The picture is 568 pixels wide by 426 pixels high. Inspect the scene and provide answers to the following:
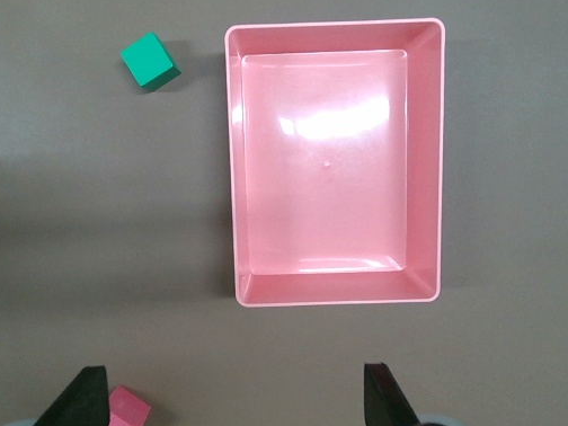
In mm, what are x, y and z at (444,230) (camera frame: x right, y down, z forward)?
(221, 24, 611)

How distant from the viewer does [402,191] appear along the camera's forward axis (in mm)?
599

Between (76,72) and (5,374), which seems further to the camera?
(5,374)

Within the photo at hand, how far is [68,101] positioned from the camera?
57.4cm

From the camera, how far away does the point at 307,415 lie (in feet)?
2.122

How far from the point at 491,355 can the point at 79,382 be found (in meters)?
0.641

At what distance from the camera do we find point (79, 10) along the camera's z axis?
557mm

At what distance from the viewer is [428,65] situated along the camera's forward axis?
0.509m

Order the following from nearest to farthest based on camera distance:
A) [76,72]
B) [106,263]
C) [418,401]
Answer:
[76,72], [106,263], [418,401]

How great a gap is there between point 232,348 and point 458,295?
0.330 m

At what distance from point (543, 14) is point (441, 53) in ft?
0.687

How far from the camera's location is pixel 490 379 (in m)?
0.644

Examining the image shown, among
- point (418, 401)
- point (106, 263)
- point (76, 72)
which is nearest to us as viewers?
point (76, 72)

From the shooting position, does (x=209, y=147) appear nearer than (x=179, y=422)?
Yes

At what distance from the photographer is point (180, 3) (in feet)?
1.834

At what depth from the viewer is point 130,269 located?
60.9 cm

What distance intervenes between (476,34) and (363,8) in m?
0.151

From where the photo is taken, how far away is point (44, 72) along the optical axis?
1.860 feet

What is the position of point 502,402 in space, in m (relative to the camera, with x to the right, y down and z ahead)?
(0.320, 0.279, 0.650)

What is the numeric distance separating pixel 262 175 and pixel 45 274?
13.43 inches

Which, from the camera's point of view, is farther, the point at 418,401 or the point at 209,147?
the point at 418,401

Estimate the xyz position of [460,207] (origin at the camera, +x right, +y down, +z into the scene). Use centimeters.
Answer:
(24.1, -0.7, 60.6)

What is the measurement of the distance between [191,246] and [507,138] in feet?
1.490
